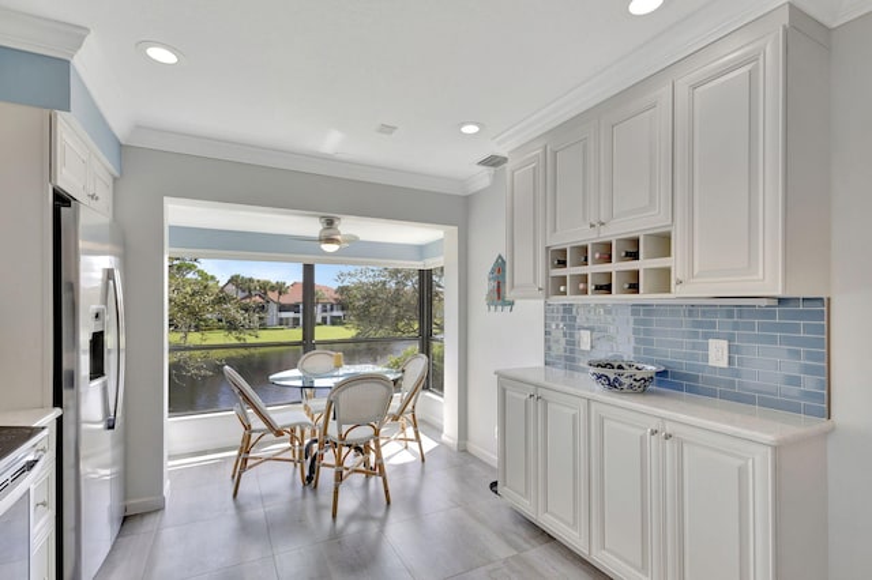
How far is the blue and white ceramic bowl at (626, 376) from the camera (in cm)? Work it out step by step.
Opposite edges: (587, 362), (664, 370)
Real size: about 39.7 cm
Size in pixels = sqrt((664 - 587)^2 + (370 - 362)^2) = 77 px
Focal length: about 430 px
Depth = focal length * real size / size in pixels = 430 * 39.7 / 77 = 221.7 cm
